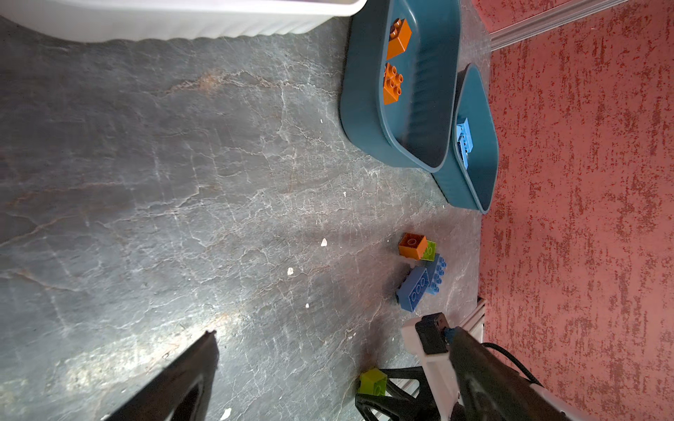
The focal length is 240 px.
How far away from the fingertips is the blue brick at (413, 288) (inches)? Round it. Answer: 12 inches
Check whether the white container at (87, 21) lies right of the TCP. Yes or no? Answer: No
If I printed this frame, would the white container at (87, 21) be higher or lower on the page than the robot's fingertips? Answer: Higher
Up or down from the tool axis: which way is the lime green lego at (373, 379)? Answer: Down
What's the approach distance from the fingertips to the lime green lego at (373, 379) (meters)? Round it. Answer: 0.12 meters
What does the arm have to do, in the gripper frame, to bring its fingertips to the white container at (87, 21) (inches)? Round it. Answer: 4 inches left; 4 inches up; 3 inches forward
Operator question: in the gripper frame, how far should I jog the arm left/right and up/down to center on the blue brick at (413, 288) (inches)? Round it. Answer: 5 inches right; 7 inches down
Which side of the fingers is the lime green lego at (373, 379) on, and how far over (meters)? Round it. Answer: 0.05 meters right
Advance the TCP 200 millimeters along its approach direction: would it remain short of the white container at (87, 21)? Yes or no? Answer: No
